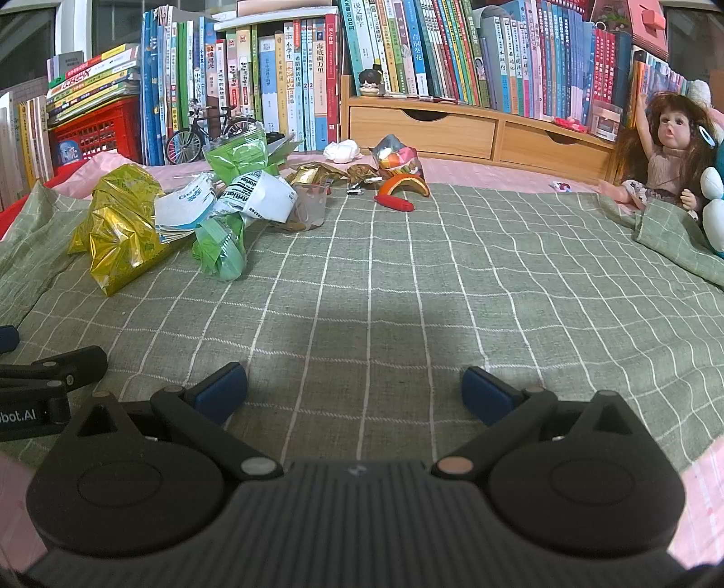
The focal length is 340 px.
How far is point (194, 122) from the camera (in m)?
0.455
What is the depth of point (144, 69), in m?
0.384
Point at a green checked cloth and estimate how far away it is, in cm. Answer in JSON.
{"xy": [407, 290], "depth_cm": 20.4}
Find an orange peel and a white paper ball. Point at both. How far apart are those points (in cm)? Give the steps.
Orange peel: pixel (405, 184), depth ≈ 32.6 cm
White paper ball: pixel (342, 150), depth ≈ 42.6 cm
Offset in the image plane ≈ 10.6 cm
Depth offset = 42.6 - 32.6 = 10.0 cm
Straight-line distance = √(offset in the image plane² + depth offset²) = √(10.6² + 10.0²) = 14.6 cm
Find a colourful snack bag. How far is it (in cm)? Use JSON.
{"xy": [396, 158], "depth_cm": 33.5}
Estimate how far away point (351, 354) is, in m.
0.163
